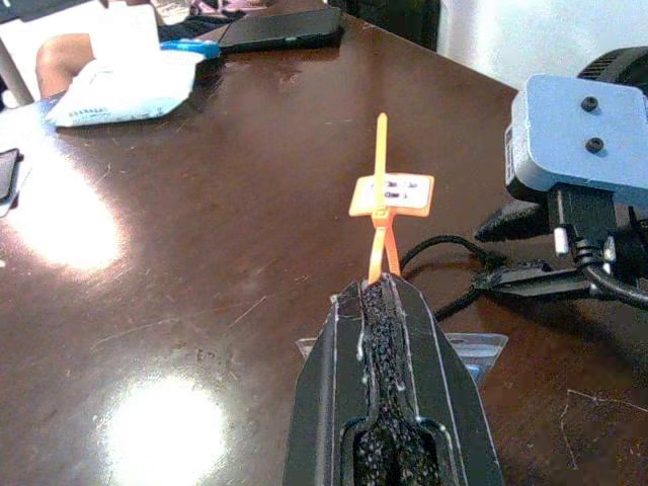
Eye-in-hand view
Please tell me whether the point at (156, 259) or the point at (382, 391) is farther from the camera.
point at (156, 259)
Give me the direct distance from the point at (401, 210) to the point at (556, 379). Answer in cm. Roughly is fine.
17
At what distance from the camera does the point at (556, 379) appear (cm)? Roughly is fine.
23
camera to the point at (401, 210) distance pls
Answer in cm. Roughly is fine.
12
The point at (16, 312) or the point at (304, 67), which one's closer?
point at (16, 312)
